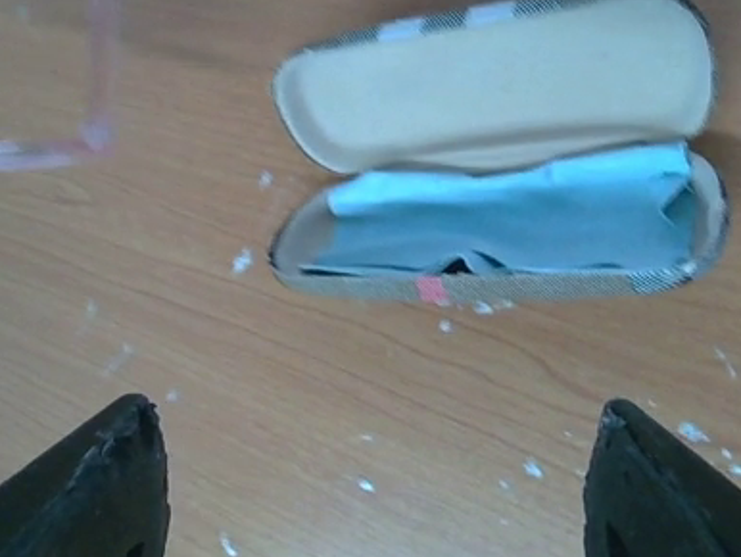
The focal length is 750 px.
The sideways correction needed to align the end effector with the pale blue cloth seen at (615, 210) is 8.2cm to the right.
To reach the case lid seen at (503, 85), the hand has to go right.
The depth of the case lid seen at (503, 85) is 27.9cm.
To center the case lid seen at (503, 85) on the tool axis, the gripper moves 4.8cm to the right and 2.9cm down.
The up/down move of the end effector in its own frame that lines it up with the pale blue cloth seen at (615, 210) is 5.7cm down.
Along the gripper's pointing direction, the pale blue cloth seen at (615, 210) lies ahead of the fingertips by 15.1cm.
